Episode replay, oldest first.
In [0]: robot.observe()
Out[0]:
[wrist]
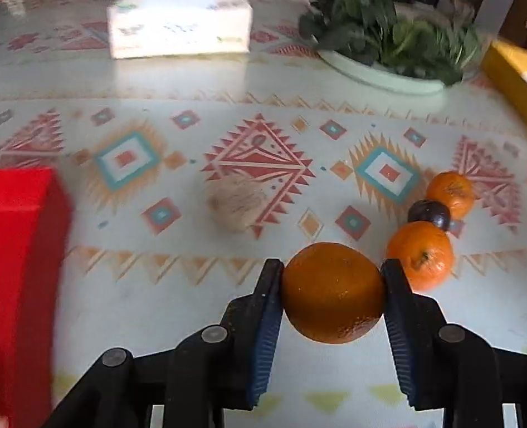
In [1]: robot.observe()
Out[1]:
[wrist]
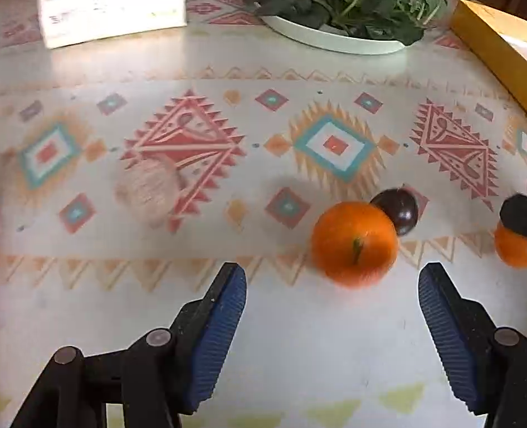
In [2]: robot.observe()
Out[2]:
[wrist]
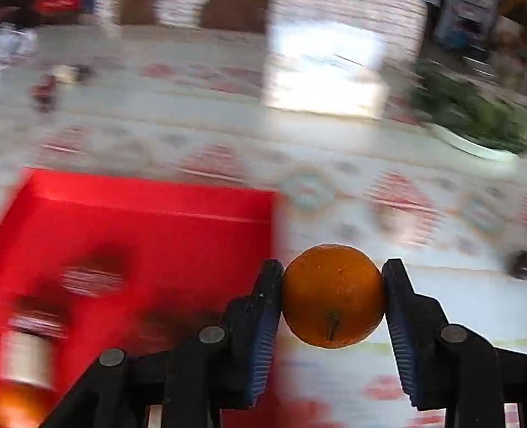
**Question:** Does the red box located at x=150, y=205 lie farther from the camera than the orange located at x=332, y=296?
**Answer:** Yes.

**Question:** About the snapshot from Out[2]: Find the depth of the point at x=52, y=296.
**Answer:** The point at x=52, y=296 sits about 211 mm away.

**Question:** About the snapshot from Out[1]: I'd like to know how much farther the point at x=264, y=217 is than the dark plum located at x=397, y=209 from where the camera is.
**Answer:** Around 24 mm, I think.

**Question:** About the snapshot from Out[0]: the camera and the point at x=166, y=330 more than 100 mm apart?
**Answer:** Yes.

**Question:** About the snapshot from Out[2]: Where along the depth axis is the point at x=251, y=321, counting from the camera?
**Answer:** 84 mm, roughly.

